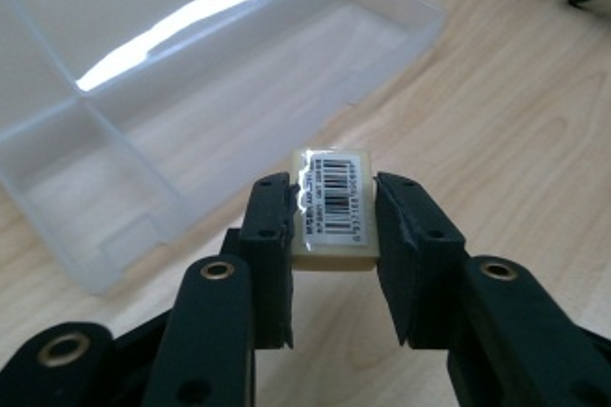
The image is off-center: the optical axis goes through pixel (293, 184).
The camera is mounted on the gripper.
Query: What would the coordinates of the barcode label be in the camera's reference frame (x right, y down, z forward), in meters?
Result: (0.010, 0.002, 0.107)
